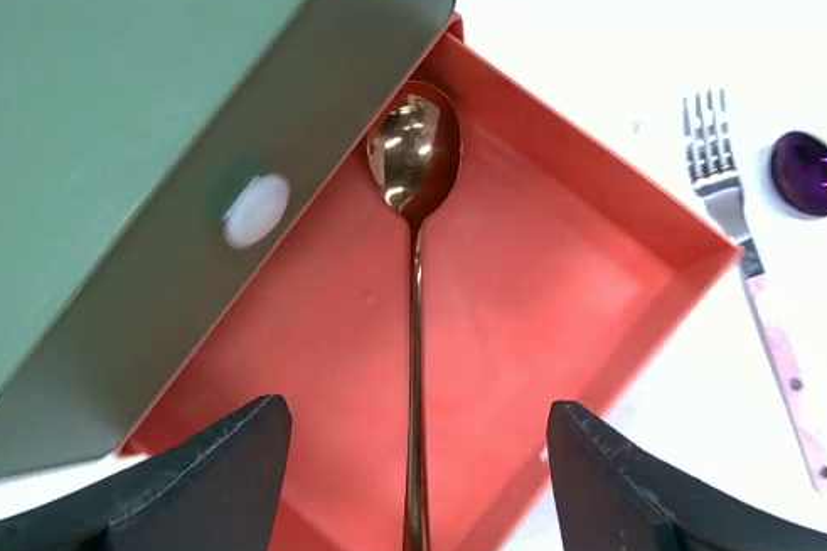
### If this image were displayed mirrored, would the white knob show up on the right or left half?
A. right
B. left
A

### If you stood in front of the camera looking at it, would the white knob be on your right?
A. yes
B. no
A

